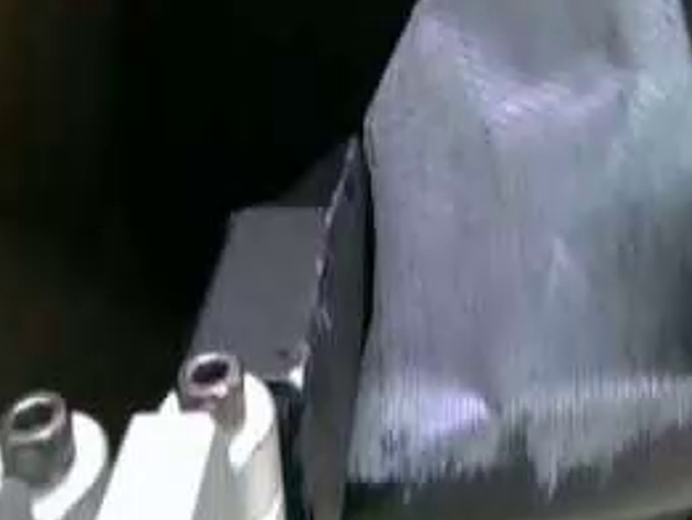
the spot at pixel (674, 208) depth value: 11.9 centimetres.
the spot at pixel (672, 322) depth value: 11.9 centimetres.
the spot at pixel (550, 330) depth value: 11.9 centimetres.
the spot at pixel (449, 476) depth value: 12.3 centimetres.
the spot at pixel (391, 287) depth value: 12.7 centimetres.
